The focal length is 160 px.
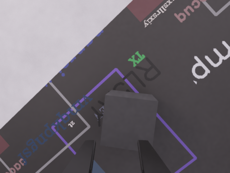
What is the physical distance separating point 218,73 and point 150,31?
93 mm

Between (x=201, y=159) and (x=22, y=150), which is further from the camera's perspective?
(x=22, y=150)

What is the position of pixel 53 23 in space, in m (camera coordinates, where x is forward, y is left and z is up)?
(0.209, 0.079, 0.080)

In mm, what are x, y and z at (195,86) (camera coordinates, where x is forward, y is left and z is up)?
(197, -97, 0)

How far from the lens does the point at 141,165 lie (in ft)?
0.38

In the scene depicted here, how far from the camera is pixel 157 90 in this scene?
0.661 feet

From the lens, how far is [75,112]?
0.704ft

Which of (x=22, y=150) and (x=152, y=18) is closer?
(x=152, y=18)

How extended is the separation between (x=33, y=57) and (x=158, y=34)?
0.16 m

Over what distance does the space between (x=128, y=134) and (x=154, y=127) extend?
25mm

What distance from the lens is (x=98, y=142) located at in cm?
21.4

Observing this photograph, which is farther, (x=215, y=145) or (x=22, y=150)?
(x=22, y=150)

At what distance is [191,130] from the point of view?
0.659 ft

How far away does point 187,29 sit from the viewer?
193mm

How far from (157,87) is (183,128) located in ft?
0.20

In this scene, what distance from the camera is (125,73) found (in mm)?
204

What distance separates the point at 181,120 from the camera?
0.20 m
